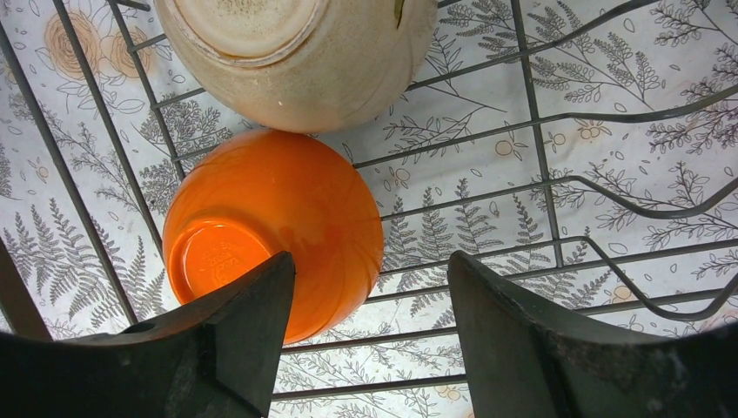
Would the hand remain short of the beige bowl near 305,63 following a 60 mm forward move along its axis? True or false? false
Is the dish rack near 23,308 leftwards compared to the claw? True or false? true
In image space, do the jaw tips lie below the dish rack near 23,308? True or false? false
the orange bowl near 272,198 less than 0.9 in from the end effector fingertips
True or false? false
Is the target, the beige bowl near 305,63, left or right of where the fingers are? left
